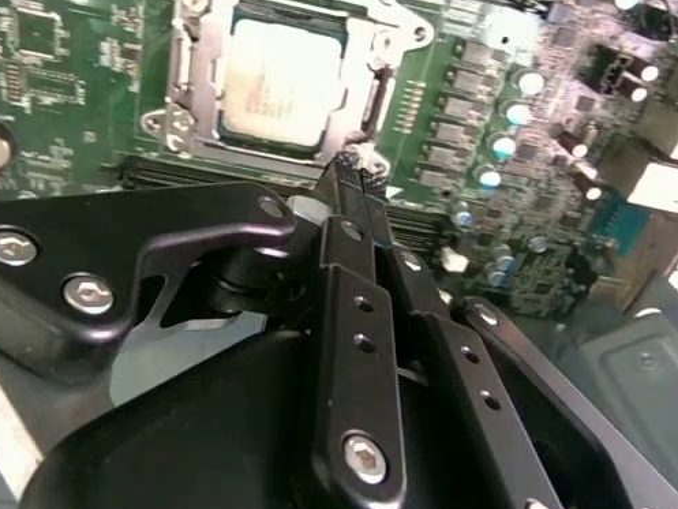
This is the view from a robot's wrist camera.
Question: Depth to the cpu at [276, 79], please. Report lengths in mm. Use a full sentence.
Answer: The camera is separated from the cpu at [276, 79] by 196 mm.

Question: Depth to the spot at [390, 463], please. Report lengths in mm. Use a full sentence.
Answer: The camera is separated from the spot at [390, 463] by 65 mm.

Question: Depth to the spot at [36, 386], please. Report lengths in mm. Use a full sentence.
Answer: The camera is separated from the spot at [36, 386] by 67 mm.

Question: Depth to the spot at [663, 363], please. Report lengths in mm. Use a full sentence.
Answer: The camera is separated from the spot at [663, 363] by 199 mm.

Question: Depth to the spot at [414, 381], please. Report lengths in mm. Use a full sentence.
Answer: The camera is separated from the spot at [414, 381] by 92 mm.

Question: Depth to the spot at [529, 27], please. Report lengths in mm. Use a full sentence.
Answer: The camera is separated from the spot at [529, 27] by 199 mm.

